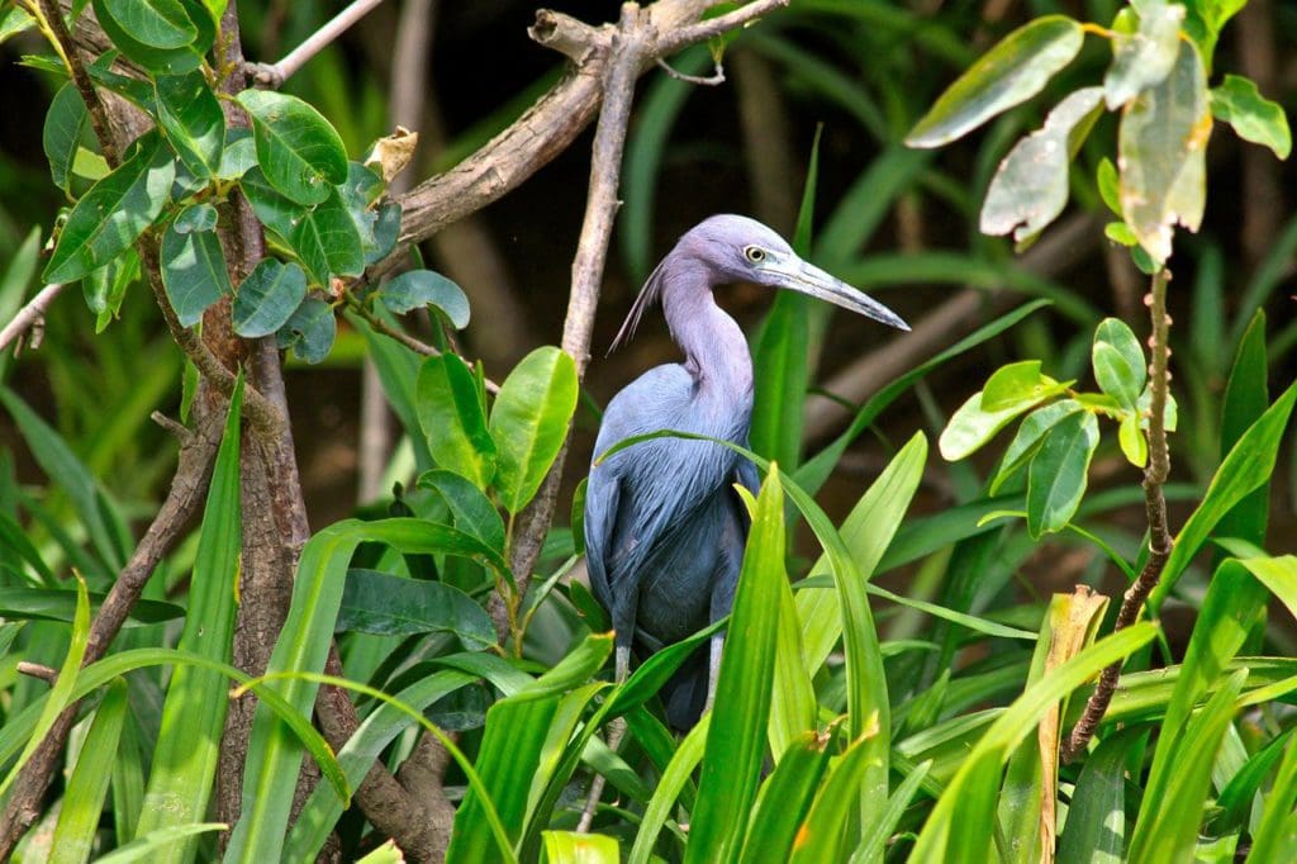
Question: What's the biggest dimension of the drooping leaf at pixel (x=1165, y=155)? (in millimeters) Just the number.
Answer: 95

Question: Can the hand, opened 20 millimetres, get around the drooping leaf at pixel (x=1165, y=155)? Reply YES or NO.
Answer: NO

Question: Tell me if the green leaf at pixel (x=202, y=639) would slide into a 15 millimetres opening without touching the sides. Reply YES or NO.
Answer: NO

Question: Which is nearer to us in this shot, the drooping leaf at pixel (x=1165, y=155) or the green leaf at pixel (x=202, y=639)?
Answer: drooping leaf

